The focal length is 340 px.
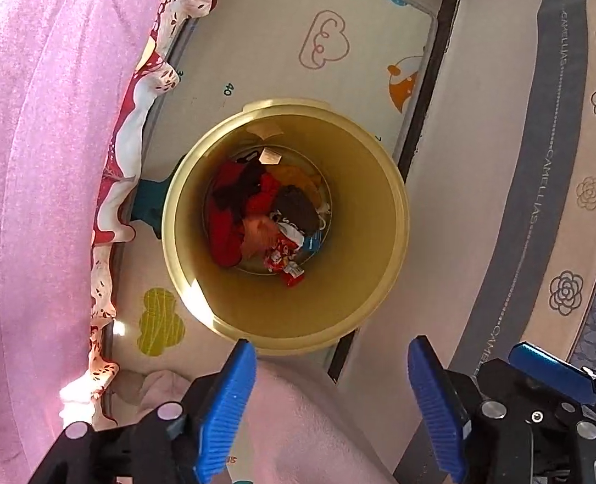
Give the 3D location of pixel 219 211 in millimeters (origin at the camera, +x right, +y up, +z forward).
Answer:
(-125, 48, 526)

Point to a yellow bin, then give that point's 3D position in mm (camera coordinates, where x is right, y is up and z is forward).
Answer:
(287, 323), at (-15, -108, 440)

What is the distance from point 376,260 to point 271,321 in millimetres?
160

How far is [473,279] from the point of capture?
1.240ft

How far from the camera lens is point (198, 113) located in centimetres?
56.5

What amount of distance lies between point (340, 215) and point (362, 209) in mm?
87

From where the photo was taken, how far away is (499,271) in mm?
310

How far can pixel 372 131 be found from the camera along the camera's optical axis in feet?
2.069

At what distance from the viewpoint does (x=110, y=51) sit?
209 millimetres

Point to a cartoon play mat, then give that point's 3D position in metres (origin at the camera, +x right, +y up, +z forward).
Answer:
[330, 38], at (0.055, 0.404, 0.579)

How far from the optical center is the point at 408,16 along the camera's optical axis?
595 millimetres

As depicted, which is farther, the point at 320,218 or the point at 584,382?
the point at 320,218

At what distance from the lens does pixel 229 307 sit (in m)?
0.423

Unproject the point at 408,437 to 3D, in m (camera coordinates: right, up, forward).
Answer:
(0.154, -0.281, 0.410)

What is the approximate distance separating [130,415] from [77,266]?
20.76 inches

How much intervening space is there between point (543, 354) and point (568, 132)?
0.803ft

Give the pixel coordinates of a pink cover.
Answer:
(1, 168)

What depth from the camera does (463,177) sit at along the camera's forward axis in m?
0.451

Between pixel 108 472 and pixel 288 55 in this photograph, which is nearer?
pixel 108 472
